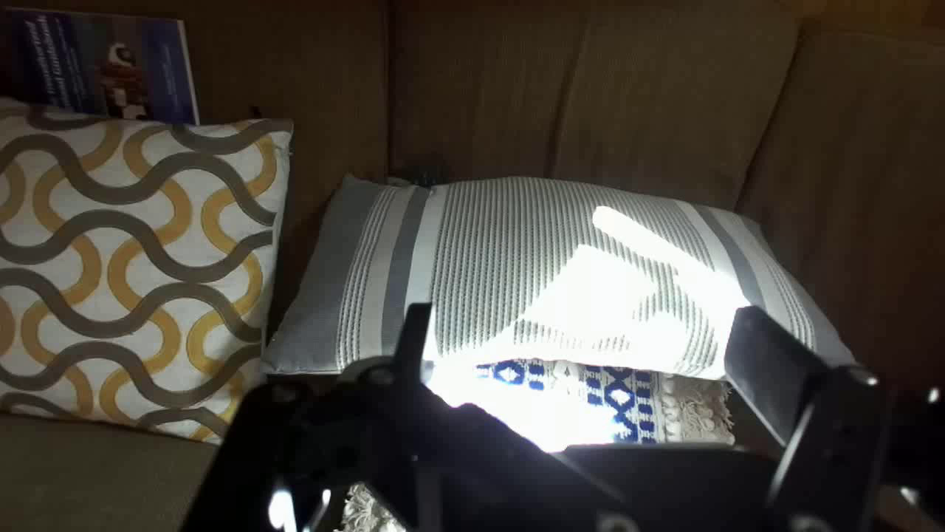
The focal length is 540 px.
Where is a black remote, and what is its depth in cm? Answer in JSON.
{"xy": [427, 176], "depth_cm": 79.4}
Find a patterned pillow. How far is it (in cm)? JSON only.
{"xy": [139, 259], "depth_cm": 70.3}
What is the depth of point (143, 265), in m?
0.70
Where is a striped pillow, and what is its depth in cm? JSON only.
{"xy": [516, 250], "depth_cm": 58.8}
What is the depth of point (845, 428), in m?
0.09
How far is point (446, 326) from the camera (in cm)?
53.4
